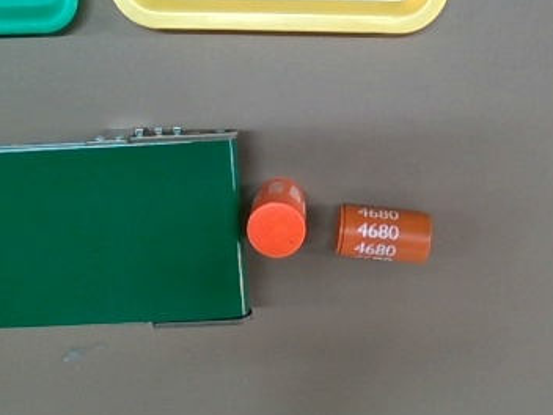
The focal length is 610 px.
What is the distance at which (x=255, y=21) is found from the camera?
0.489 metres

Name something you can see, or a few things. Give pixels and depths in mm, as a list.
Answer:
- shallow green plastic tray [16, 3]: 513 mm

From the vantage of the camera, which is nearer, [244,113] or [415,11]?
[415,11]

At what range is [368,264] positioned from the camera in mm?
568

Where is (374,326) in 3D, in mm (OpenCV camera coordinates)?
(96, 116, 586)

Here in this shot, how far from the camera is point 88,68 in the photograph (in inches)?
20.76

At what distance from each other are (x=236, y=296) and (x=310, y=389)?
0.533 feet

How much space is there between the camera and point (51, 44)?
523 mm

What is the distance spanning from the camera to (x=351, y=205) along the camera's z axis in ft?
1.796

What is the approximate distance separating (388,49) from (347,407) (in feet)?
1.161

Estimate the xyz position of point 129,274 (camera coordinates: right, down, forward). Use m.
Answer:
(-0.119, 0.055, 0.502)

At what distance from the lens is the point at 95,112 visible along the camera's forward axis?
1.764ft

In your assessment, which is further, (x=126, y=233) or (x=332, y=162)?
(x=332, y=162)

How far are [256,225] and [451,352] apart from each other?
25.7 centimetres

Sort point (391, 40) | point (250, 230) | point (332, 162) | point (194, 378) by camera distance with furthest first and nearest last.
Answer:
point (194, 378) → point (332, 162) → point (391, 40) → point (250, 230)

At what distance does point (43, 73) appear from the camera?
530mm

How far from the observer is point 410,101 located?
52.3cm

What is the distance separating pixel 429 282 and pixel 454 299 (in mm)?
32
